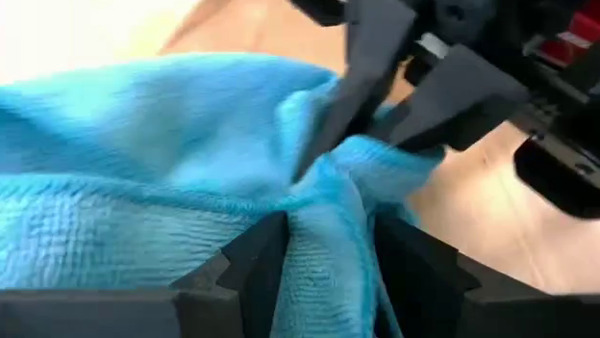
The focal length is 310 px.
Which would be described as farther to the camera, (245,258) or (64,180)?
(64,180)

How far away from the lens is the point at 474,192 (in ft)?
0.613

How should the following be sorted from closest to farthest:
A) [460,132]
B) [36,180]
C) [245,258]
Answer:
1. [245,258]
2. [36,180]
3. [460,132]

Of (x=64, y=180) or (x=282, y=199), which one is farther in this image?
(x=282, y=199)

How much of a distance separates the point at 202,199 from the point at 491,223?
0.158m

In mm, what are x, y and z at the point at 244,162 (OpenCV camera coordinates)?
(-24, -3, 133)

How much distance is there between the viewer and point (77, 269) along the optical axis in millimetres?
88

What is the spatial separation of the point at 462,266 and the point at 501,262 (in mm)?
119

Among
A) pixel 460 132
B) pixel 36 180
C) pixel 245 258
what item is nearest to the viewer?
pixel 245 258

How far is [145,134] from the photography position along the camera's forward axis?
12.3 cm

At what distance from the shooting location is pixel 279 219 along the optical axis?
0.098 meters

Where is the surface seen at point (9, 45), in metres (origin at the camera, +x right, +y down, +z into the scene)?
(-0.123, -0.052, 0.131)

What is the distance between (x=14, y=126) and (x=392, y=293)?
0.137m

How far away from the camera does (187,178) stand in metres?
0.124

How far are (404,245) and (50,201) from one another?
102mm

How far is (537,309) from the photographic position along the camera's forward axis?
0.131 feet

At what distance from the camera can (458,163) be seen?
0.656ft

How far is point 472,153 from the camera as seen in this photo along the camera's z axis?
0.214 metres

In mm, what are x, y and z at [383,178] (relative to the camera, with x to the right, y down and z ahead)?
(34, 4, 126)

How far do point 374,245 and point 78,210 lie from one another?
9.3 centimetres

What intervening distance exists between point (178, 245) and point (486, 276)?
88mm

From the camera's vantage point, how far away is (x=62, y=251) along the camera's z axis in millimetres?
88
